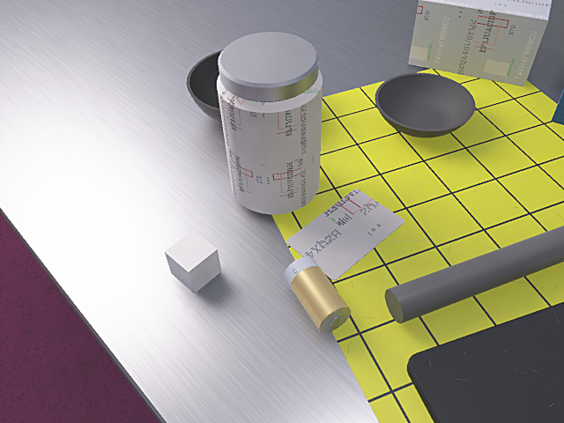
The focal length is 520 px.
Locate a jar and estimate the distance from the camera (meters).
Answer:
(271, 120), 0.360 meters

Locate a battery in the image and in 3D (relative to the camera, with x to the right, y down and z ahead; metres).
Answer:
(316, 294), at (0.024, 0.057, 0.355)

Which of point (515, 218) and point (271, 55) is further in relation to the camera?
point (515, 218)

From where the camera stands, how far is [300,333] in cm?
36.5

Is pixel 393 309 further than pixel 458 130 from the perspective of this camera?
No

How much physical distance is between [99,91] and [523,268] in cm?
45.7

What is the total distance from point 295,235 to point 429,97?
22.2 centimetres

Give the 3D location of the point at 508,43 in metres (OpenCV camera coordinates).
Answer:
(0.229, -0.169, 0.526)

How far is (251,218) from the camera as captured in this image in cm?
43.8

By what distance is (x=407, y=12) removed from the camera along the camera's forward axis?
66.9cm

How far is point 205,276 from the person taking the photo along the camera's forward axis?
389mm

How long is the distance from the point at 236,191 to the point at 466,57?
300 millimetres

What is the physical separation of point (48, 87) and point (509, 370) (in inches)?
20.93

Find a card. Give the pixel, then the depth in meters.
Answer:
(345, 233), 0.423 meters

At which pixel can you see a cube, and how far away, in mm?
(193, 261), 376 mm

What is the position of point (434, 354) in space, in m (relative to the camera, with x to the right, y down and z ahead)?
(0.100, 0.094, 0.341)

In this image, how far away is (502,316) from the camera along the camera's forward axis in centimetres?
36.8

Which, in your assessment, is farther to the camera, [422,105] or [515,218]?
[422,105]

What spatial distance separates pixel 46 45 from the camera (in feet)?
2.11

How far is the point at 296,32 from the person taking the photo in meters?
0.65

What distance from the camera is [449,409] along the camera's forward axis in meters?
0.32
